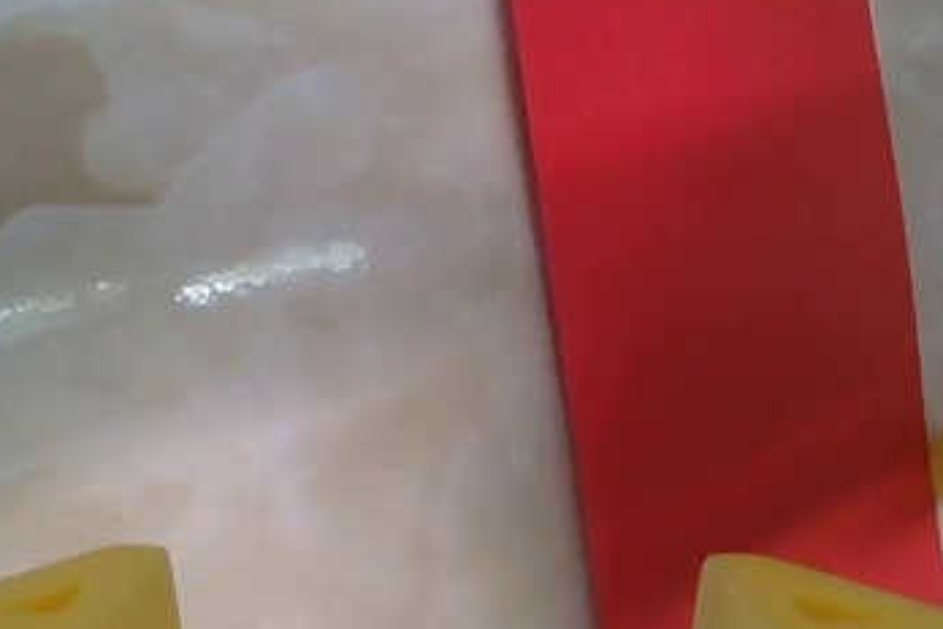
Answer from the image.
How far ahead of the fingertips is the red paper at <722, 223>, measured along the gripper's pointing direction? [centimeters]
About 11.1 centimeters, forward only.
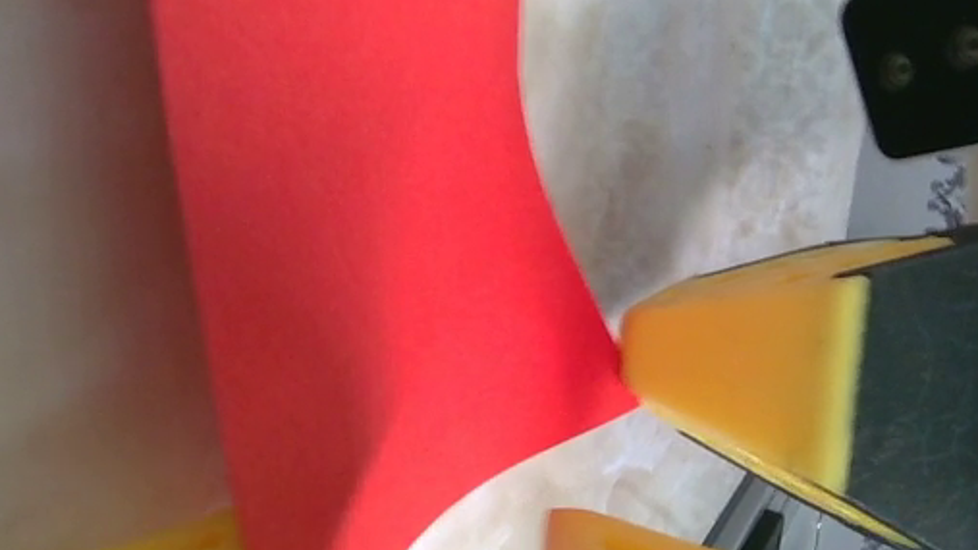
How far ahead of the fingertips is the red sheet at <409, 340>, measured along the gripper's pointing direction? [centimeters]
About 4.1 centimeters, forward only.
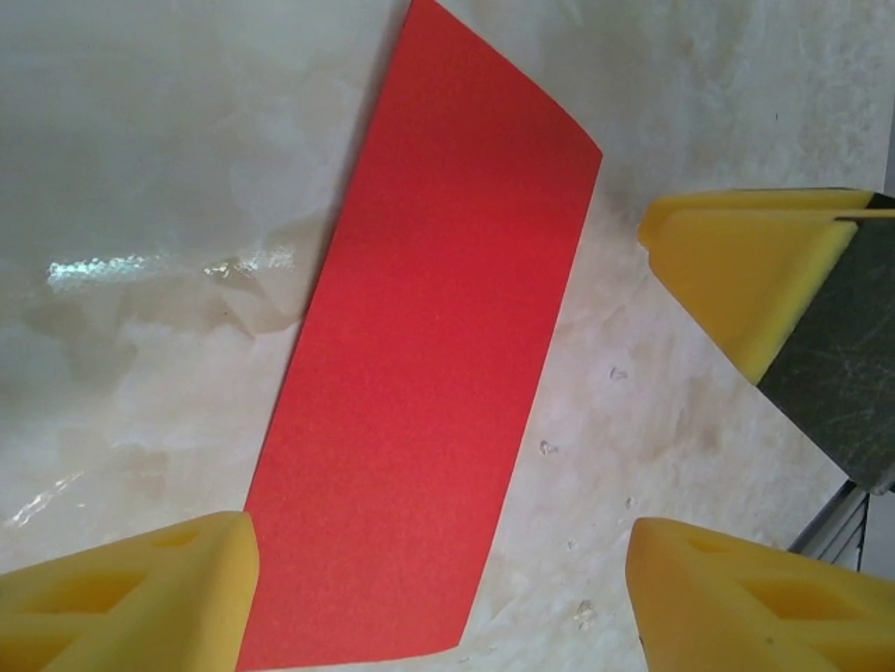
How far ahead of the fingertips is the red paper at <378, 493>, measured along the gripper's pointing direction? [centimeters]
About 6.3 centimeters, forward only.
